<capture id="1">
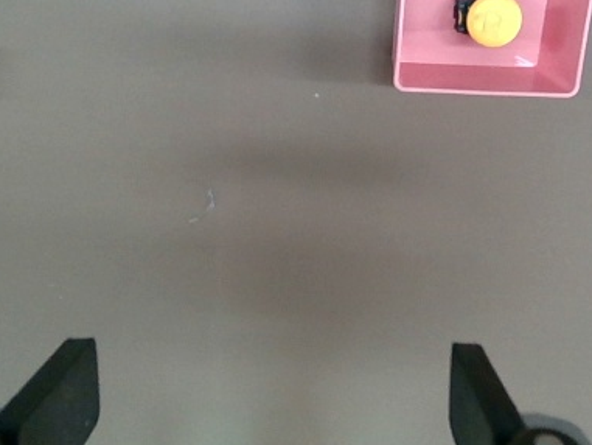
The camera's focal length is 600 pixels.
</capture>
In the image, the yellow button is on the right.
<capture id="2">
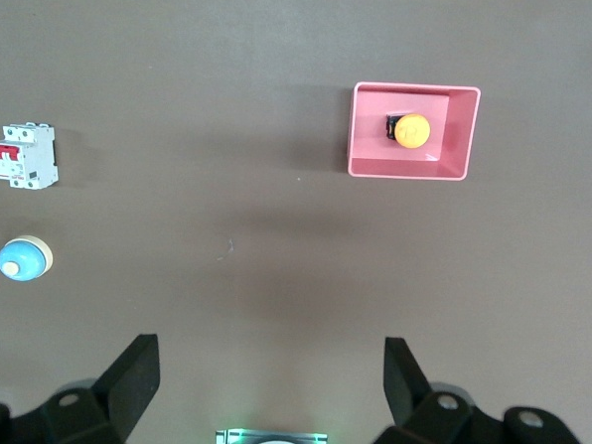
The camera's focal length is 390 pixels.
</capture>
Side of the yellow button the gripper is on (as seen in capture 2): left
